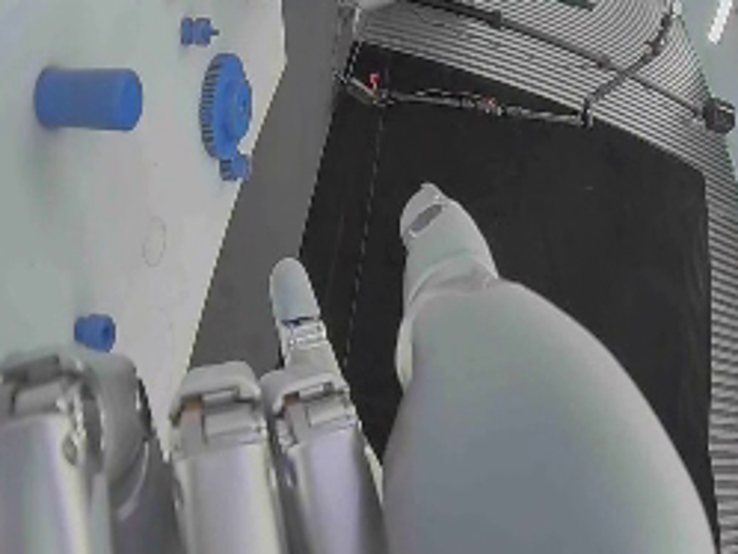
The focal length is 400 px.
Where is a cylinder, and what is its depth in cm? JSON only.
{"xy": [99, 99], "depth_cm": 8.9}
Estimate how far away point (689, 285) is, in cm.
115.2
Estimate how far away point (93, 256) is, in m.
0.141
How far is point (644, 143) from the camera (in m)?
1.249
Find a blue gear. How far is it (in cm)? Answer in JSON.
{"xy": [223, 111], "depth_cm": 23.7}
